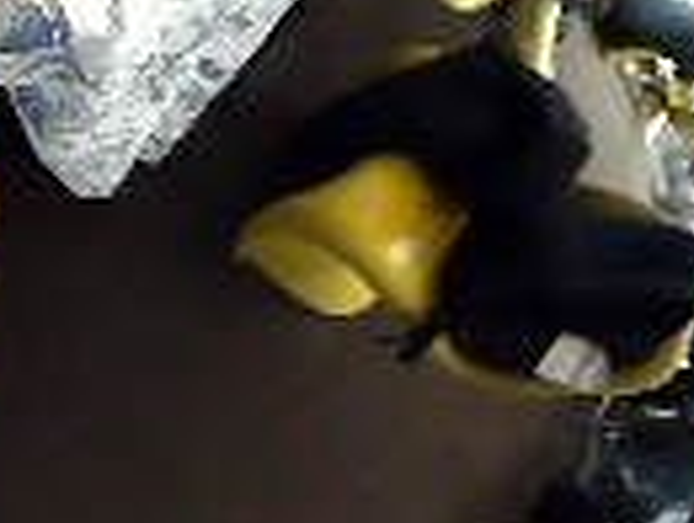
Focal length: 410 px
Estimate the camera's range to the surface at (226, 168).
I'd say 39.0in.
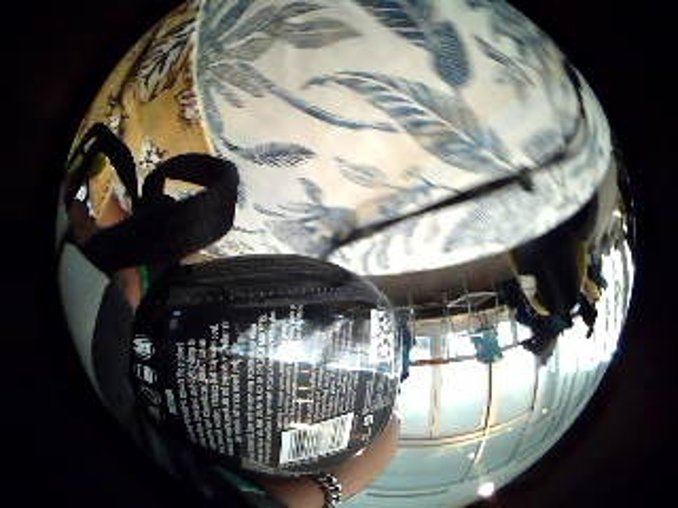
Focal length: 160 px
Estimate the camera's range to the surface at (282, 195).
I'd say 4.4in.
